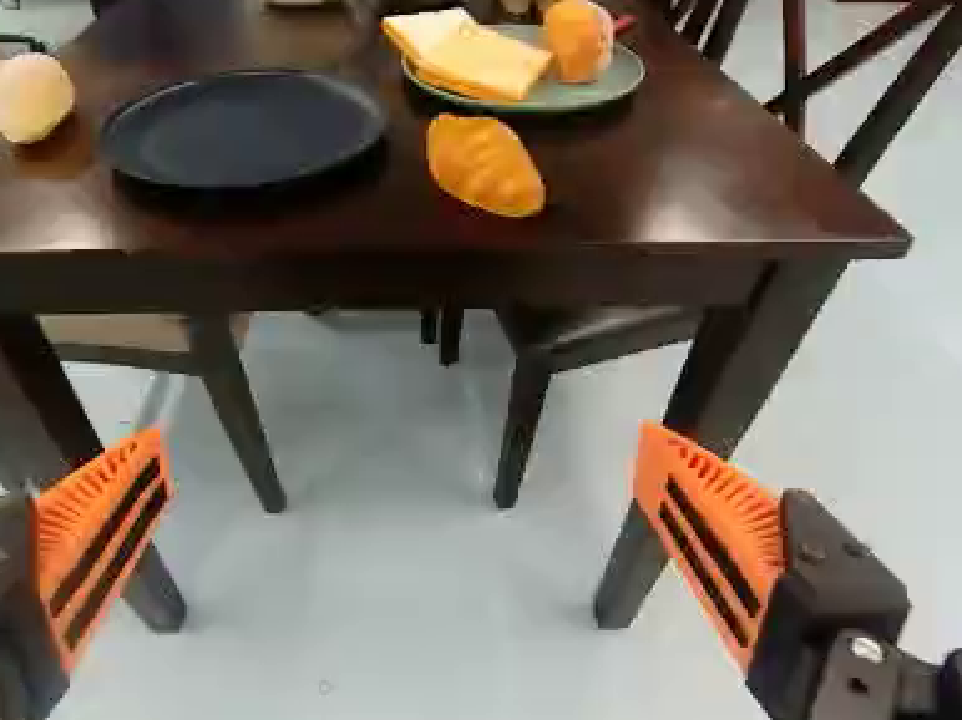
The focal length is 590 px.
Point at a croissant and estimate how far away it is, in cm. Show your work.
Position in the image: (482, 165)
Edge pixels: (426, 159), (540, 172)
Size in the image = √((540 − 426)² + (172 − 159)²) = 115 px
Actual size ≈ 8.9 cm
Depth = focal length × actual size ÷ size in the image = 590 × 8.9 ÷ 115 = 45.7 cm
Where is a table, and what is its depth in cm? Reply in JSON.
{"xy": [716, 188], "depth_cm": 47.2}
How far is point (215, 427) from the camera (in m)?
1.177
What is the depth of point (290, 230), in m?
0.428
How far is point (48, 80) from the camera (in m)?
0.524
